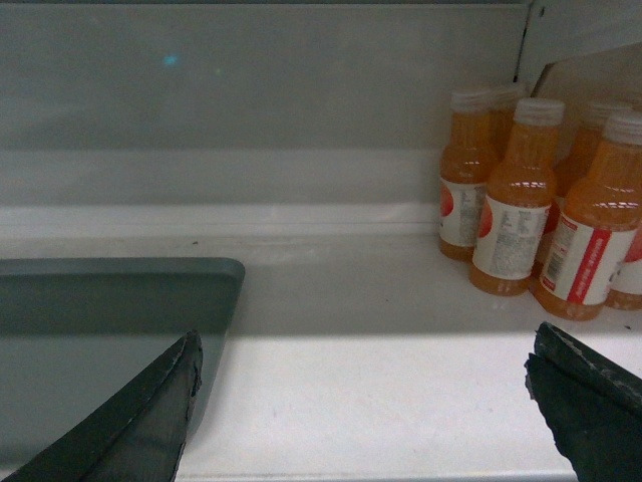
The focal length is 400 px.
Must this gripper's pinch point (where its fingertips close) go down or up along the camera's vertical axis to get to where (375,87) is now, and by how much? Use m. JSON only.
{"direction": "up", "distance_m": 0.209}

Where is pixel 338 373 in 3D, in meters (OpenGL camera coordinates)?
(0.010, -0.106, -0.339)

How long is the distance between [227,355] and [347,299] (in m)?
0.140

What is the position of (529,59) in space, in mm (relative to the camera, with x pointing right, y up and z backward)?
(221, 206, -436)

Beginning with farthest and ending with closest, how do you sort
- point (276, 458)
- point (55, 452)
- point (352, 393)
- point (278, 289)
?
point (278, 289) > point (352, 393) > point (276, 458) > point (55, 452)

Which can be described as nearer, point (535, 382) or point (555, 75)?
point (535, 382)

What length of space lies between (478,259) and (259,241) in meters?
0.276

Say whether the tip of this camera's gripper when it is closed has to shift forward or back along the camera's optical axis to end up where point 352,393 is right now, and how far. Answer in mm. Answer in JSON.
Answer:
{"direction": "forward", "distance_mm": 219}

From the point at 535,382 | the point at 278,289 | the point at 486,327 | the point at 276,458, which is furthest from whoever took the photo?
the point at 278,289

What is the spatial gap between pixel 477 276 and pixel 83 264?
0.454m

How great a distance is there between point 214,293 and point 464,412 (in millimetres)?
269

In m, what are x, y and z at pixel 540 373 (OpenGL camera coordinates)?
(0.051, -0.030, -0.095)

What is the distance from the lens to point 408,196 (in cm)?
53.0

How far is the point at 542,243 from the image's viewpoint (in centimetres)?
42.9

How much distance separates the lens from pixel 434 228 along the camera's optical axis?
55.1 centimetres

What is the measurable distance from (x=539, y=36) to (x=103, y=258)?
1.786ft

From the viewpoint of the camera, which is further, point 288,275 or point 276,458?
point 288,275

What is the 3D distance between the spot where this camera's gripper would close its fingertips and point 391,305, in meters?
0.330

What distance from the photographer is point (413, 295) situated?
17.23 inches

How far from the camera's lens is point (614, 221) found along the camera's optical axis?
0.351 m

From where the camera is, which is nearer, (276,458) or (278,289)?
(276,458)

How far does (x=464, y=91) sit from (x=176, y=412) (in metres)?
0.422

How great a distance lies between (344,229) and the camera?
551 millimetres

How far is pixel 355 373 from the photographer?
1.112 feet

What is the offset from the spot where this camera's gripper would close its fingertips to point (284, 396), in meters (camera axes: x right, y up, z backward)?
(-0.043, -0.094, -0.216)

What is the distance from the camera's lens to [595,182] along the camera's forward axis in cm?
35.7

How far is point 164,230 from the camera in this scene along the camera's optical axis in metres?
0.547
